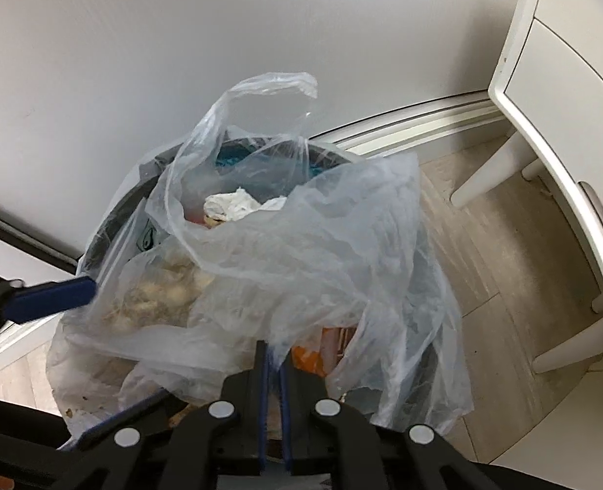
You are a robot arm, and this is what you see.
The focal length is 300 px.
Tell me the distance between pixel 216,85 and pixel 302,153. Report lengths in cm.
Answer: about 19.0 cm
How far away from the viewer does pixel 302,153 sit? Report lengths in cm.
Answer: about 19.0 cm
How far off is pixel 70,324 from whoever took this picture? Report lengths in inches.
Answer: about 4.3 in
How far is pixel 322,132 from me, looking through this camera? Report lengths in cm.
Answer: about 46.1 cm
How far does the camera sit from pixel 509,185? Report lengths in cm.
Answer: about 53.5 cm
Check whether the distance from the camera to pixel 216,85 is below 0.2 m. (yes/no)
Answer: no
